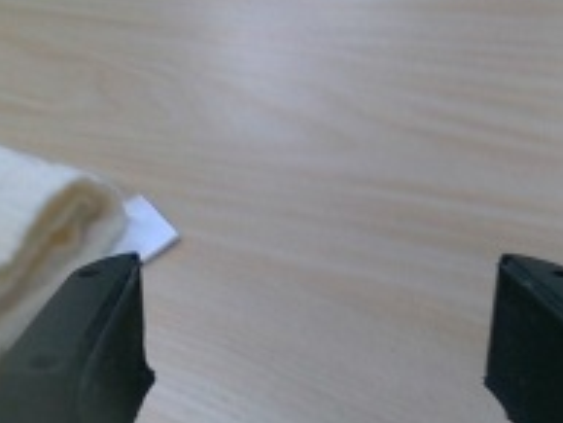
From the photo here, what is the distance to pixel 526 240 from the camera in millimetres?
177

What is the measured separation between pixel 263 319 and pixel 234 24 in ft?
0.517

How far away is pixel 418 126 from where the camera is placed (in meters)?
0.216

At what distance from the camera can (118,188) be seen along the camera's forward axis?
219 millimetres

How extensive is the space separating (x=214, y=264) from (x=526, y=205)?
3.64 inches

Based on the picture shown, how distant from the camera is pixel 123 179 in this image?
223 mm

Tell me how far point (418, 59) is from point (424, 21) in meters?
0.026

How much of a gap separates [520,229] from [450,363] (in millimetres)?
48

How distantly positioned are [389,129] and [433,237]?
50 millimetres

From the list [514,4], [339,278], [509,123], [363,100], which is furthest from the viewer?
[514,4]

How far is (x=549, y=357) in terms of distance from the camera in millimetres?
82

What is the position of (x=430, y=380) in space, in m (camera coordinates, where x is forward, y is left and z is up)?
(0.152, -0.036, -0.041)

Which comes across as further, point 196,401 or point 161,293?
point 161,293

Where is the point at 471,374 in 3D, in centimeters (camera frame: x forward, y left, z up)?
(15.1, -4.6, -3.9)

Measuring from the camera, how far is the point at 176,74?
0.868ft

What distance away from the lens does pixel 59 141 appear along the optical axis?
245mm

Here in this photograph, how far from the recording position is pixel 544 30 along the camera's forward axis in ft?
0.793

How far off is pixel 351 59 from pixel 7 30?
0.182 m

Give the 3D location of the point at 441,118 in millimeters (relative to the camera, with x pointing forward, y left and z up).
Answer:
(217, -54, 31)

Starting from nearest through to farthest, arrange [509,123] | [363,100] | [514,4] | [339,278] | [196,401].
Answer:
[196,401] < [339,278] < [509,123] < [363,100] < [514,4]

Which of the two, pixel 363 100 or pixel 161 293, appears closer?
pixel 161 293

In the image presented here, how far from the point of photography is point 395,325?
164mm
